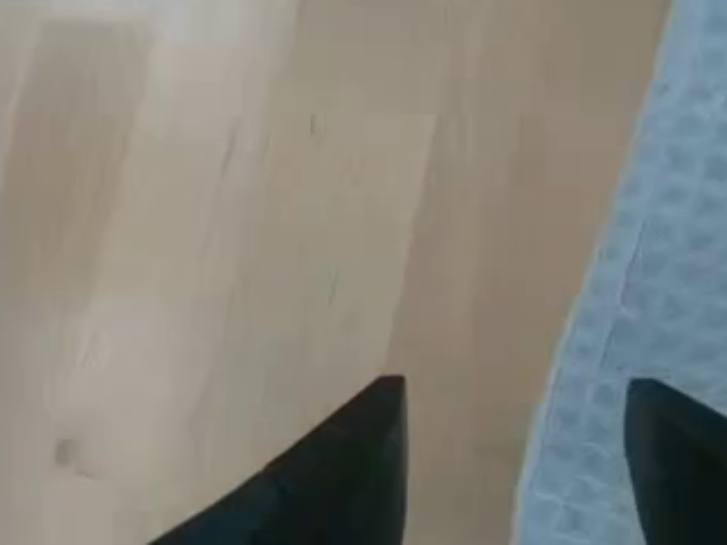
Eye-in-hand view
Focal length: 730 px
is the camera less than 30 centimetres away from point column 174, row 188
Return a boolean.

true

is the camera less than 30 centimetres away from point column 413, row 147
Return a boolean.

true

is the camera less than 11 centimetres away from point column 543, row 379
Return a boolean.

false

